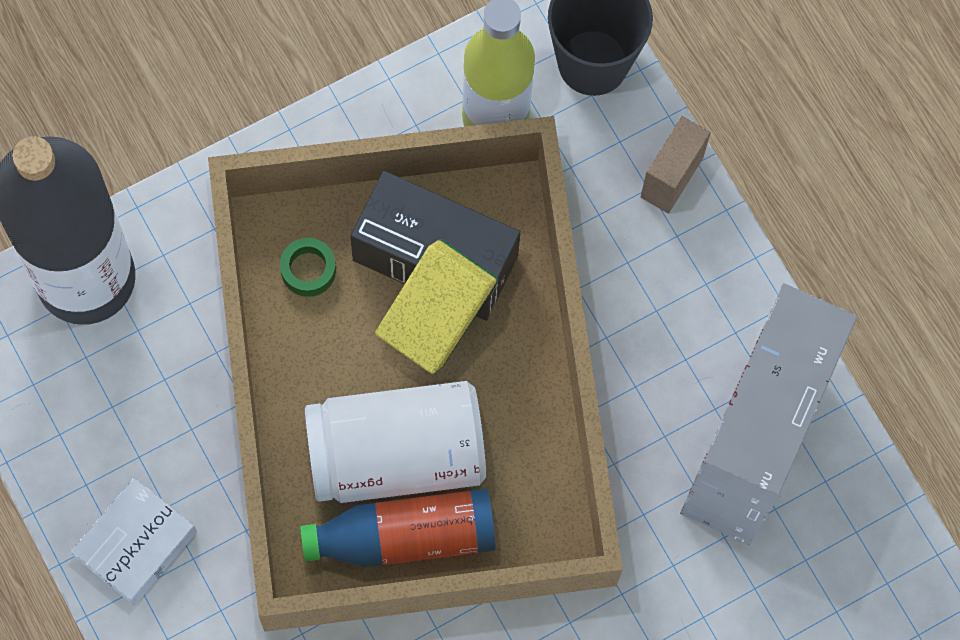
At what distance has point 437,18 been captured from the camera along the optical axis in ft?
10.807

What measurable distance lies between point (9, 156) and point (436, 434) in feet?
1.359

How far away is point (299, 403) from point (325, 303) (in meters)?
0.092

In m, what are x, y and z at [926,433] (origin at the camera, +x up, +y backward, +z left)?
(-0.138, -3.152, -0.544)

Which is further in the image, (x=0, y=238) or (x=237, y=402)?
(x=0, y=238)

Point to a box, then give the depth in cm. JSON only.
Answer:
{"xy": [421, 223], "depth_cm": 220.2}

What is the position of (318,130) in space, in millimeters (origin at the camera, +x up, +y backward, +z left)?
(169, -2304, 144)

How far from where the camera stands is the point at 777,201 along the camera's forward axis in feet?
10.606

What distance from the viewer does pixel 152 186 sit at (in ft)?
7.501

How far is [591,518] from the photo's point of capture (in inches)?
86.66

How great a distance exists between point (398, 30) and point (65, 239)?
131.3cm

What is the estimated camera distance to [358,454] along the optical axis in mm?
2130

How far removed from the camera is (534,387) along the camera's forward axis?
223.8 centimetres

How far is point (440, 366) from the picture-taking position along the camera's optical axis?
2191 millimetres

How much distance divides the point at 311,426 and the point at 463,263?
0.186 m

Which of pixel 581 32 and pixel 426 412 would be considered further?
pixel 581 32

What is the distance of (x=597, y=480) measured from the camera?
2.142 meters

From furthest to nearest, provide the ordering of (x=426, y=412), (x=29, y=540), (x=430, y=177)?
(x=29, y=540), (x=430, y=177), (x=426, y=412)
